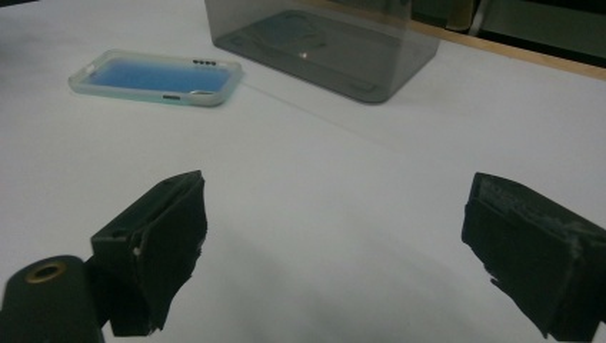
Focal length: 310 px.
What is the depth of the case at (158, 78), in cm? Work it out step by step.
Real size ≈ 16.1 cm
Endpoints: (78, 70), (235, 86)
Size in the image = √((235 - 78)² + (86 - 70)²) = 158 px
Distance from the camera = focal length × real size / size in the image = 310 × 16.1 / 158 = 31.6 cm
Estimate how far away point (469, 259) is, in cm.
17.2
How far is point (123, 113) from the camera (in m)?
0.262
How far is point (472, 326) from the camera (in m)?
0.146
